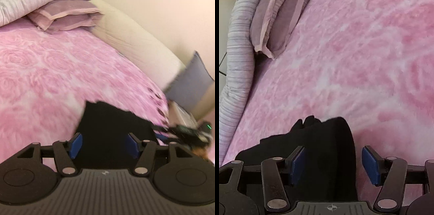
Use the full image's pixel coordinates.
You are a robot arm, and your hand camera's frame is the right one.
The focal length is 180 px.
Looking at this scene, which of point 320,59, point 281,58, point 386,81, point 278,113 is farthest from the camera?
point 281,58

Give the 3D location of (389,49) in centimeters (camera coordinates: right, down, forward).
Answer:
(8.0, -7.3, 22.1)

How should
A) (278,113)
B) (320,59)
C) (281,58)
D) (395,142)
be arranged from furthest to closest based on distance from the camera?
(281,58) > (278,113) > (320,59) > (395,142)

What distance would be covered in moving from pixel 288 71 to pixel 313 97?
238 mm

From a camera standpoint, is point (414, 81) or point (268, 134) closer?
point (414, 81)

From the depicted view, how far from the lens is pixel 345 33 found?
344 mm

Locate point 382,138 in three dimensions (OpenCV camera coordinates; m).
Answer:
(0.055, 0.030, 0.178)

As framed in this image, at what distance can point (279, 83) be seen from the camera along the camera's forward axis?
0.550 m

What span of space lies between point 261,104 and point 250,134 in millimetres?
108

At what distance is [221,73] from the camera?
6.157 feet

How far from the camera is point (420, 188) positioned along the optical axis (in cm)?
11.7

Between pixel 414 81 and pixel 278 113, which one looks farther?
pixel 278 113

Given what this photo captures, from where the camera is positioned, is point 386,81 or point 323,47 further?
point 323,47

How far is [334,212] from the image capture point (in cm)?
5.4

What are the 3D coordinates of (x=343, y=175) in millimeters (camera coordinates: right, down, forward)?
(14, 58, 152)

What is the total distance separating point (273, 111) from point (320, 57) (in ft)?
0.640

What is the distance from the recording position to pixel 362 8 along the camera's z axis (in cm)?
33.3

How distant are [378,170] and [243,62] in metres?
0.761

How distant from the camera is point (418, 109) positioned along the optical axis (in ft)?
0.516

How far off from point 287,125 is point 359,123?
0.692 feet

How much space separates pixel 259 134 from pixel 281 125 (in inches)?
5.39

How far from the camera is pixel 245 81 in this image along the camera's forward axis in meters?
0.740

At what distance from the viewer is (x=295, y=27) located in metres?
0.686
